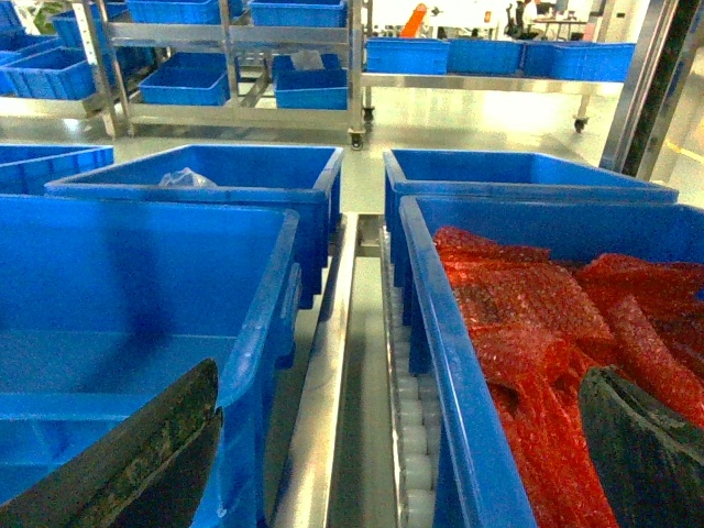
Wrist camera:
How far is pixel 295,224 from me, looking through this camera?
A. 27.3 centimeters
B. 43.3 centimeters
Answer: B. 43.3 centimeters
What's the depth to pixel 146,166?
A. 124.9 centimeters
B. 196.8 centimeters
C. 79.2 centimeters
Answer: C. 79.2 centimeters
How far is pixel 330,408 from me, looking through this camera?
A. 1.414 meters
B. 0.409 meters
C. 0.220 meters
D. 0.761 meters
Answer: B. 0.409 meters
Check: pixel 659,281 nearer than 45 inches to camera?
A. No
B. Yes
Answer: B. Yes
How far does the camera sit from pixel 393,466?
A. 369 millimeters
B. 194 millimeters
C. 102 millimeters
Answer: A. 369 millimeters
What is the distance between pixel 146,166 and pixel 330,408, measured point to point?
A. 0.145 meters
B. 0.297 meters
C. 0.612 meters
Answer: C. 0.612 meters
